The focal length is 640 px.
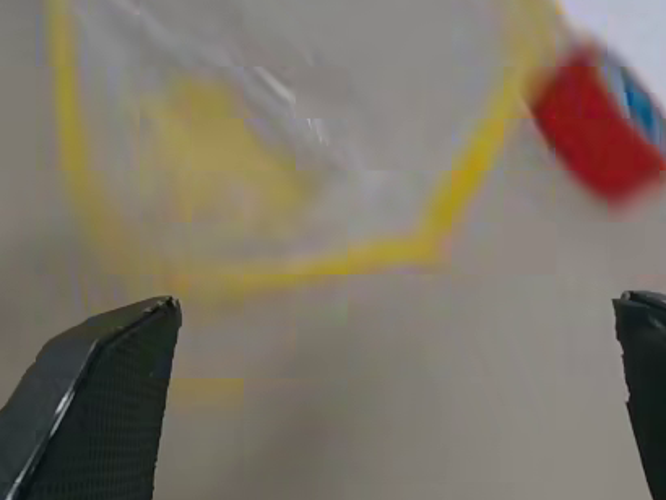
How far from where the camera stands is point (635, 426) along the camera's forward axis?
9.1 centimetres

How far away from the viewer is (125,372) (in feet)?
0.258

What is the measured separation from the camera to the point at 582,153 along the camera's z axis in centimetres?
43.3

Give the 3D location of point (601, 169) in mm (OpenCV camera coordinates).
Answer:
(181, -54, 427)

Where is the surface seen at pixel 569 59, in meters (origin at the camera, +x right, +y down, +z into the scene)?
(0.160, -0.129, 0.429)

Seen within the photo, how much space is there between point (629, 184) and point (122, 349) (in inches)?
16.38

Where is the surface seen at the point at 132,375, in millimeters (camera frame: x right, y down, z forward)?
(-25, 16, 81)

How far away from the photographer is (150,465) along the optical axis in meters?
0.088

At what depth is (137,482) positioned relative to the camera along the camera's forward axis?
0.081 m

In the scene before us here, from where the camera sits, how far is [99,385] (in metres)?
0.070

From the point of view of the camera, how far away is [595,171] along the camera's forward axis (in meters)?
0.429

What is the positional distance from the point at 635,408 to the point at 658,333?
0.51 inches

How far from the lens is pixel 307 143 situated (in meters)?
0.260

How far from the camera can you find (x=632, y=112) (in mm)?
453
